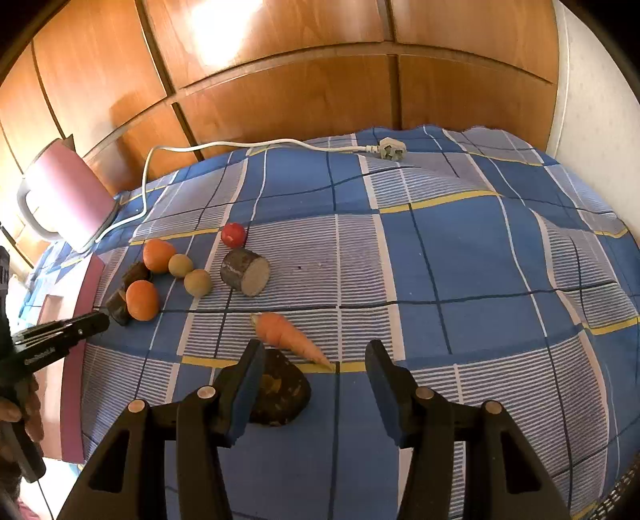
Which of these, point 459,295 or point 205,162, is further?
point 205,162

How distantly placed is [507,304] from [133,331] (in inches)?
13.34

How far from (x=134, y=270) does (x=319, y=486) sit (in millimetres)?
267

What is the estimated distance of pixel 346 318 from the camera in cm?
17.2

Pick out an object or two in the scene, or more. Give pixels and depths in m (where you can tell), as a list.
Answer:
- pink kettle (66, 196)
- blue plaid cloth (460, 248): 0.189 m
- carrot (290, 335): 0.156 m
- white cable (285, 141)

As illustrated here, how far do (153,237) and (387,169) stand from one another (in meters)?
0.309

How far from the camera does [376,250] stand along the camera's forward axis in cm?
20.4

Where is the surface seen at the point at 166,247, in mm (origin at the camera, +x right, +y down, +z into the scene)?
(-158, -34, 226)

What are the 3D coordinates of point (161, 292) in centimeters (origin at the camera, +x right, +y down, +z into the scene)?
(-15.9, 1.4, 22.0)

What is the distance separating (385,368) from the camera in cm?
8.9

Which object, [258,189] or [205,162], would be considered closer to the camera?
[258,189]

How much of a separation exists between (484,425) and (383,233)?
0.604 feet

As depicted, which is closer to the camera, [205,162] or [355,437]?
[355,437]

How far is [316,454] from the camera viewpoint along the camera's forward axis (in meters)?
0.118

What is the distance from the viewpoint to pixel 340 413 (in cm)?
13.2

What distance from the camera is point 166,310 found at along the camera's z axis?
0.673 feet

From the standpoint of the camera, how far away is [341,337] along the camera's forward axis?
164mm

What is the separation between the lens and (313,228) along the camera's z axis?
0.235 metres
